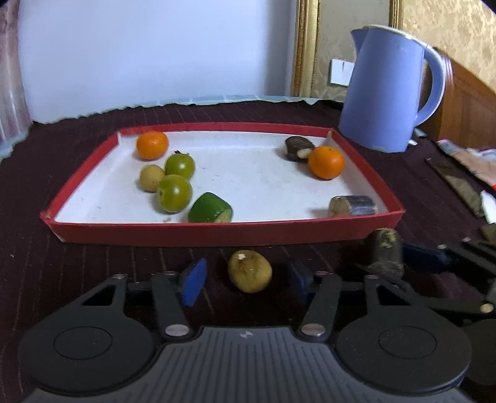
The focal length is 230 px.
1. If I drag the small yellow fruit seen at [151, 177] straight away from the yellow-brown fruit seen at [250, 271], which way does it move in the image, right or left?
left
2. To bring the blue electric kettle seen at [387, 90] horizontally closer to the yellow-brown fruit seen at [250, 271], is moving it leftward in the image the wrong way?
no
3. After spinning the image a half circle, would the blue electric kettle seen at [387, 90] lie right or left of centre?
left
